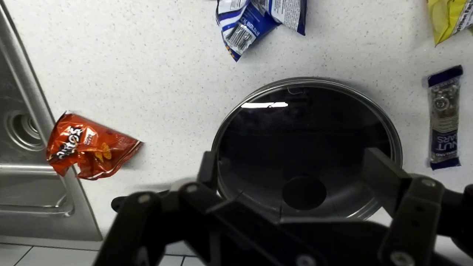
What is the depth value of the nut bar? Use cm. 39.0cm
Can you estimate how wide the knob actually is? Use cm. 5.8cm
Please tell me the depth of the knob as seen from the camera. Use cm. 36.0cm
